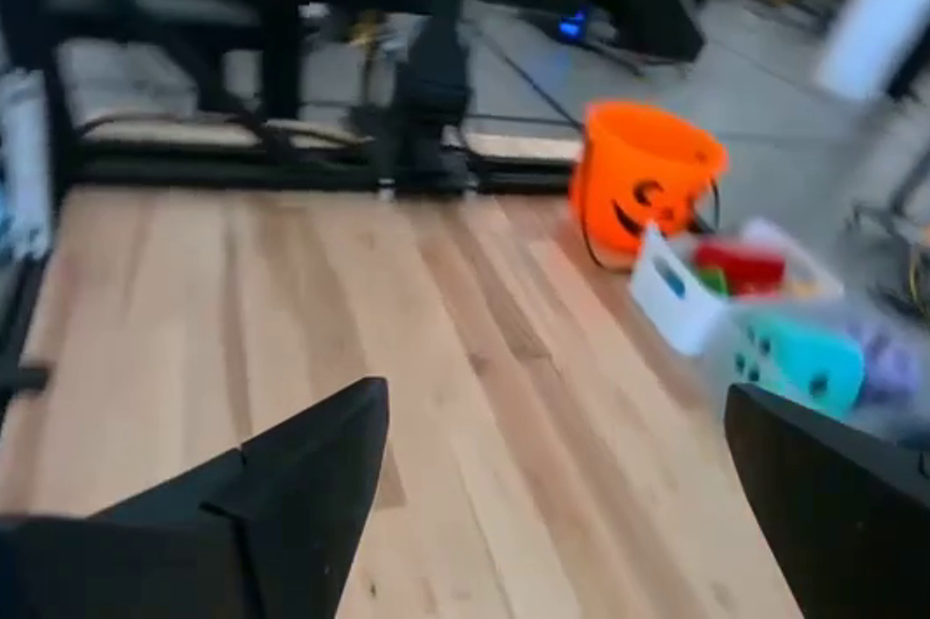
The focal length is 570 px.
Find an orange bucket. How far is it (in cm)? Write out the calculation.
Position in the image: (651, 165)
Endpoints: (577, 164), (702, 195)
Apparent size = √((702 − 577)² + (195 − 164)²) = 129 px
Physical size ≈ 15.0 cm
Distance from the camera = focal length × physical size / apparent size = 570 × 15.0 / 129 = 66.3 cm
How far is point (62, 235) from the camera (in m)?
0.494
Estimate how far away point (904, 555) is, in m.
0.066
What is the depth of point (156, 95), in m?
0.707
